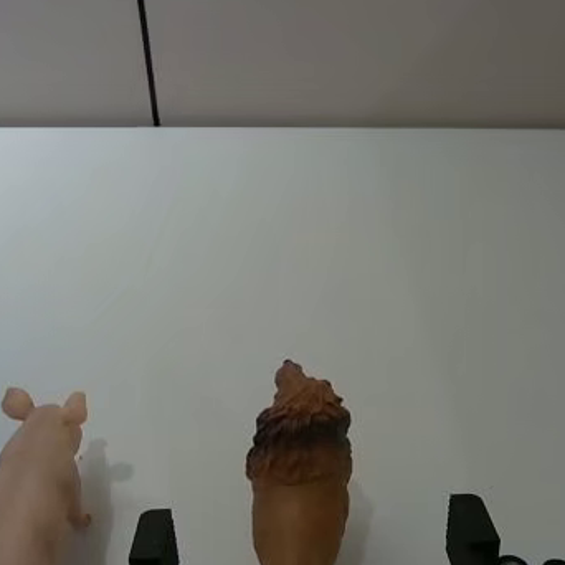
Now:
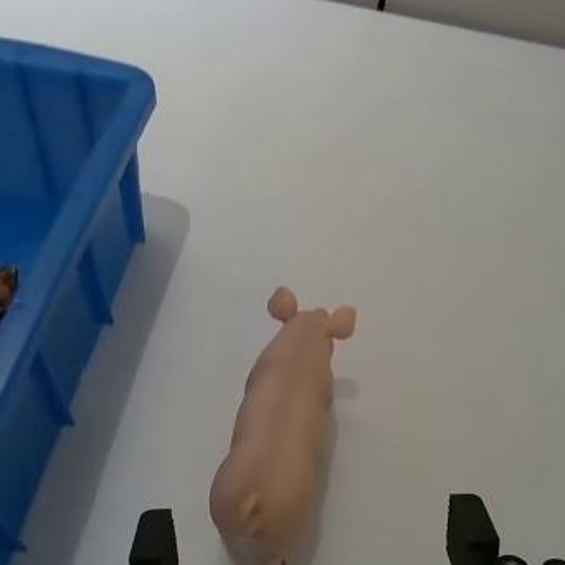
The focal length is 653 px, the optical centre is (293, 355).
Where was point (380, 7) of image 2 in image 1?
[153, 123]
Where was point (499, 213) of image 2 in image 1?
[268, 280]
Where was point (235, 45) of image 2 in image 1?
[13, 181]
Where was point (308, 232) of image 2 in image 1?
[83, 334]
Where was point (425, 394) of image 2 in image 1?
[200, 459]
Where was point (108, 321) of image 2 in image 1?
out of view
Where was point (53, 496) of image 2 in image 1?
out of view
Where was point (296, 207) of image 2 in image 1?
[72, 314]
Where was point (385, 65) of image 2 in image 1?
[158, 172]
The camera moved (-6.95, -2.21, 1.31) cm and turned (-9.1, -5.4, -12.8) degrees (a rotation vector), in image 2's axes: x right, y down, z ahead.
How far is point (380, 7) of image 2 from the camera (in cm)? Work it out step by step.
Same point in image 1: (153, 123)
Lens distortion: small
Without the rotation = (153, 123) rotated by (9.1, 5.4, 12.8) degrees = (278, -18)
Disparity in x = 278 - 380 = -102 px
Pixels from centre = 278 - 293 = -15 px
Depth = (focal length × move right - pixels from centre × move ahead) / disparity = (653 × (-6.95) - (-15) × 1.31) / (-102) = (-4538.35 - (-19.65)) / (-102) = -4518.7 / (-102) = 44.3 cm
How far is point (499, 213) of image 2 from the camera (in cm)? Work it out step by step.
Same point in image 1: (268, 280)
Lens distortion: small
Without the rotation = (268, 280) rotated by (9.1, 5.4, 12.8) degrees = (359, 176)
Disparity in x = 359 - 499 = -140 px
Pixels from centre = 359 - 293 = 66 px
Depth = (focal length × move right - pixels from centre × move ahead) / disparity = (653 × (-6.95) - 66 × 1.31) / (-140) = (-4538.35 - 86.46) / (-140) = -4624.81 / (-140) = 33.0 cm
